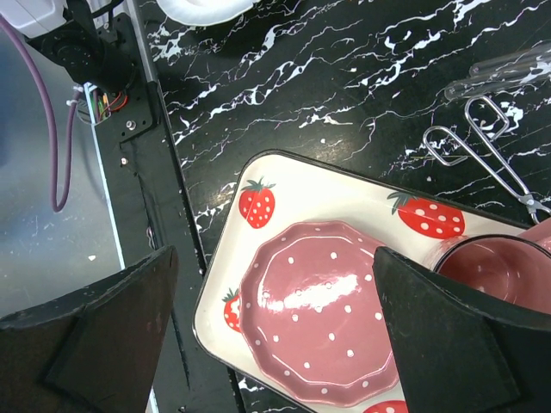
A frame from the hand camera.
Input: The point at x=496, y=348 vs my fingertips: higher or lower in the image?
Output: lower
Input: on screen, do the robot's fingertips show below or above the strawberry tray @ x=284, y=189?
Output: below
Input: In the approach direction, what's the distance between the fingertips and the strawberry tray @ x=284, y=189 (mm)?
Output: 202 millimetres
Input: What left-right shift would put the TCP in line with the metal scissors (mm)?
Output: 243 millimetres to the right
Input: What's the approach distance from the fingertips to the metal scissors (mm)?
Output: 137 millimetres
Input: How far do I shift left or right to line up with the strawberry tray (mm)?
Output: 9 millimetres to the right
